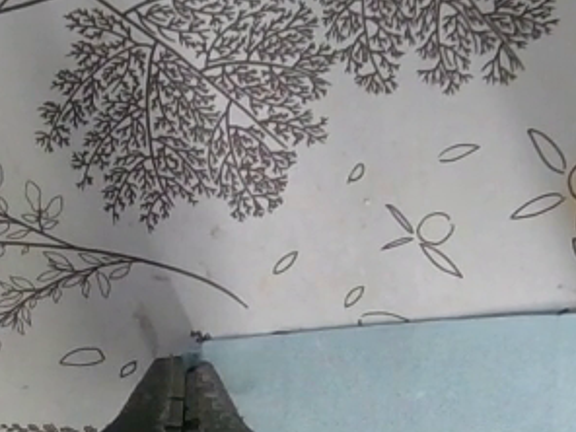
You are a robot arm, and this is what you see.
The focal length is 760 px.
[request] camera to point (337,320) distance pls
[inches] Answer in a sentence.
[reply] The estimated depth of point (337,320) from the camera is 6.0 inches.
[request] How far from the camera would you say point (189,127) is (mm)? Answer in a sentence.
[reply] The camera sees point (189,127) at a depth of 138 millimeters.
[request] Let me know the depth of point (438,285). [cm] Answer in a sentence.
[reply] In this image, the depth of point (438,285) is roughly 15.4 centimeters.
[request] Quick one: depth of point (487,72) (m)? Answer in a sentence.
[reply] The z-distance from the camera to point (487,72) is 0.146 meters.
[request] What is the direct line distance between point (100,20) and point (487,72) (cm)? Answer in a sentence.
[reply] The actual distance between point (100,20) and point (487,72) is close to 7.0 centimeters.
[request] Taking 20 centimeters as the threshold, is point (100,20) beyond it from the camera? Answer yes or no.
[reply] No
